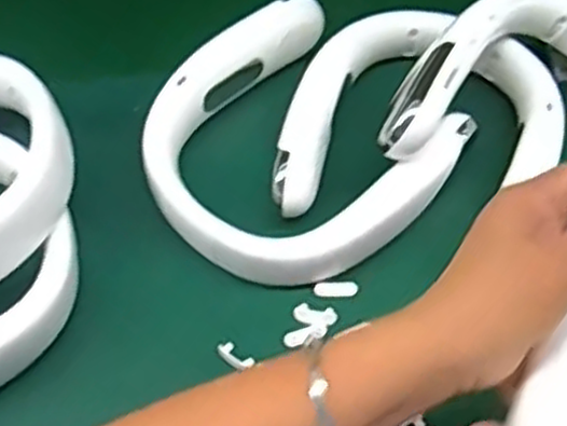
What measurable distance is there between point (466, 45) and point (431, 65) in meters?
0.033

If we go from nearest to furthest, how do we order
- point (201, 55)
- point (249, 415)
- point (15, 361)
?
point (249, 415) < point (15, 361) < point (201, 55)

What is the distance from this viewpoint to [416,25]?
0.630 meters

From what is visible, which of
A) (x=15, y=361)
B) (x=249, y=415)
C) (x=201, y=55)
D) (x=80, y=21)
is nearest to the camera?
(x=249, y=415)

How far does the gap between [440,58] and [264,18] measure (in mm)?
148

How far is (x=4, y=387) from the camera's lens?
519mm

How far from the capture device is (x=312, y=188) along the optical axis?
55.4 cm

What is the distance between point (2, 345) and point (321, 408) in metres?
0.226

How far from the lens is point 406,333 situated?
1.179ft

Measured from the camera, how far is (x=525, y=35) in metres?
0.627

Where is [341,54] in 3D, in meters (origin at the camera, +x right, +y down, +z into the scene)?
(0.044, -0.118, 0.601)

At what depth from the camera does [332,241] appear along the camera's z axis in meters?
0.524

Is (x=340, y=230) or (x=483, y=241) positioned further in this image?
(x=340, y=230)

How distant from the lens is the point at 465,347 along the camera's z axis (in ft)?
1.171

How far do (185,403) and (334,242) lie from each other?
19.0cm

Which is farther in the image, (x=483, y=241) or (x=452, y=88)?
(x=452, y=88)

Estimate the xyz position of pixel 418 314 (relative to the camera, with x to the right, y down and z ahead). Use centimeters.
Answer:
(6.2, 4.6, 36.2)

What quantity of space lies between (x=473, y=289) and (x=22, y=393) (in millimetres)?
318

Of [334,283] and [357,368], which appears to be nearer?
[357,368]

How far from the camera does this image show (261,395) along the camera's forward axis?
1.172ft

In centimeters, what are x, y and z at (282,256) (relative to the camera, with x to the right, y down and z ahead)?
(0.0, 2.8, 51.8)

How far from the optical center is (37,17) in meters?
0.819

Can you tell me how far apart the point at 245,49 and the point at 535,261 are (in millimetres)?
324
